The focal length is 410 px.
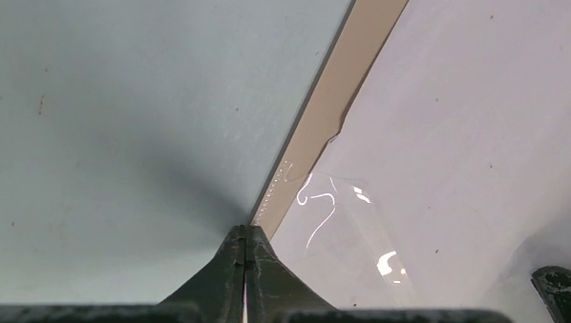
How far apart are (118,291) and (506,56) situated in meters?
0.179

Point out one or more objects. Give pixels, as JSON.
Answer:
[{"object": "glossy clear film", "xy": [348, 233]}]

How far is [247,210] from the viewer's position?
0.147 meters

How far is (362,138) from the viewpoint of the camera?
157mm

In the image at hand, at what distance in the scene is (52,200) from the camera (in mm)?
114

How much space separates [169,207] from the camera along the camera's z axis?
13.2 centimetres

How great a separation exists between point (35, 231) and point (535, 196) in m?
0.235

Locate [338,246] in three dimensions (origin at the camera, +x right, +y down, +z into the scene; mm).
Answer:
(21, 37, 174)

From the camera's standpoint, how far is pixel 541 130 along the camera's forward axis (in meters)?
0.202

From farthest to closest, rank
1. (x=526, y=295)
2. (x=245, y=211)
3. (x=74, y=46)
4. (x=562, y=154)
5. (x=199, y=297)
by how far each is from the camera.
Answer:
(x=526, y=295) → (x=562, y=154) → (x=245, y=211) → (x=74, y=46) → (x=199, y=297)

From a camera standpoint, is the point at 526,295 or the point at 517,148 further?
the point at 526,295

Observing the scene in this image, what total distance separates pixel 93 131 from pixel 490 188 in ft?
0.594

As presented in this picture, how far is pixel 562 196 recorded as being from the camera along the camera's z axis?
232 millimetres

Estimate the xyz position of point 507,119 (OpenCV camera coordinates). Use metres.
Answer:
(0.098, -0.019, 0.188)

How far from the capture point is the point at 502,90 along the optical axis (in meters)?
0.180

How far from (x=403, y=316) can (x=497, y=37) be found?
0.168 meters

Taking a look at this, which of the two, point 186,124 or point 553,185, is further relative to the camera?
point 553,185

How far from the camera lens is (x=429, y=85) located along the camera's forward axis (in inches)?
6.35
